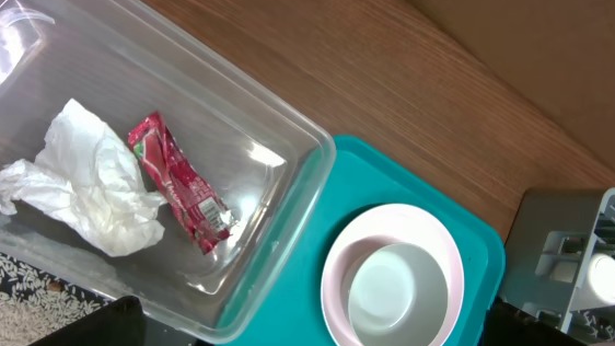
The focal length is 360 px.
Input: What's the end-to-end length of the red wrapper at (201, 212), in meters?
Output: Roughly 0.13 m.
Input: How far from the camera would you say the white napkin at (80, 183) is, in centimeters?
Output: Its depth is about 28 cm.
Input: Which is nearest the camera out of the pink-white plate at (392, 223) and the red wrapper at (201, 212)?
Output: That's the red wrapper.
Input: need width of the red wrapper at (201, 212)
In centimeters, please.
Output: 3 cm, roughly.
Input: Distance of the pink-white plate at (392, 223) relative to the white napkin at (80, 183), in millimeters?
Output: About 311 mm.
